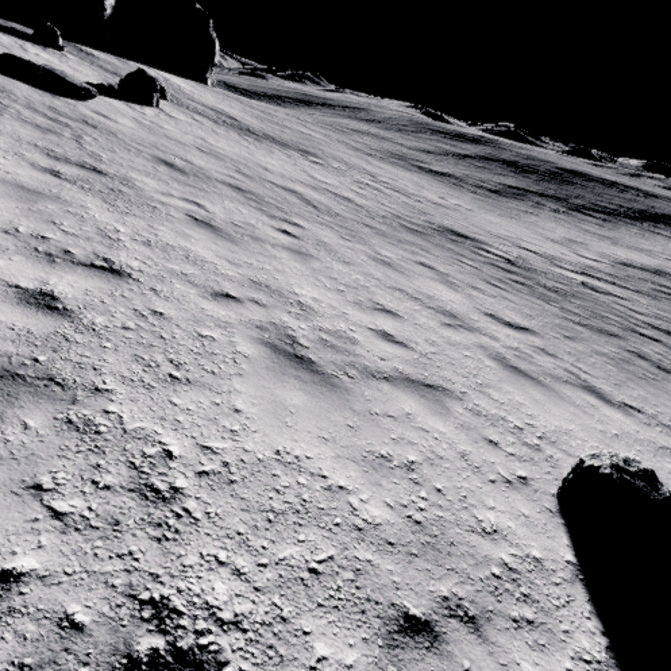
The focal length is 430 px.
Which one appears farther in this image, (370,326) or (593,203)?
(593,203)

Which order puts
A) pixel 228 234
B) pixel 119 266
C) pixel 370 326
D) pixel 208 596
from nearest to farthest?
pixel 208 596 → pixel 119 266 → pixel 370 326 → pixel 228 234

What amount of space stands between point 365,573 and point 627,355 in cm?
1050

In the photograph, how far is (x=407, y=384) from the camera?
5.28 m

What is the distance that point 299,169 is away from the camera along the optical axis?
19.3 m

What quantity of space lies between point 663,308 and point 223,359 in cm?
1948

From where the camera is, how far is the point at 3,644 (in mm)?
1868

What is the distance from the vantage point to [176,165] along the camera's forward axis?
1087 centimetres

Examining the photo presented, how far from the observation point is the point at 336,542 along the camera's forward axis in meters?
2.94

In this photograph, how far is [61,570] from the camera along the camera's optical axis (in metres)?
2.18

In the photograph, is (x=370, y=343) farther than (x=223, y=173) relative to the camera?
No

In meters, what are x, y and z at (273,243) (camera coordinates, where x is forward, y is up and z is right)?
(8.23, 1.76, -1.19)

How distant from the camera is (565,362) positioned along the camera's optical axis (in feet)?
27.9

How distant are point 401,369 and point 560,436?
2254 mm

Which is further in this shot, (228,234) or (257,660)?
(228,234)

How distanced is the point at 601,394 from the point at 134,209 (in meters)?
8.55

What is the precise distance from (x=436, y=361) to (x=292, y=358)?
7.91 ft

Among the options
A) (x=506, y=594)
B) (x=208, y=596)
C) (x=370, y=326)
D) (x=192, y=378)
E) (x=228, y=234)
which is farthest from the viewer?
(x=228, y=234)

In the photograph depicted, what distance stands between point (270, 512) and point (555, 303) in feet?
41.1

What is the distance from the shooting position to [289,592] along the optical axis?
252cm

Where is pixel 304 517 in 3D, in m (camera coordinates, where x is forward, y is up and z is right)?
(3.01, -1.25, -0.21)

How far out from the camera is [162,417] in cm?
331

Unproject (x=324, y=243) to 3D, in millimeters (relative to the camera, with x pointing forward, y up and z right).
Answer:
(9657, 2077, -245)
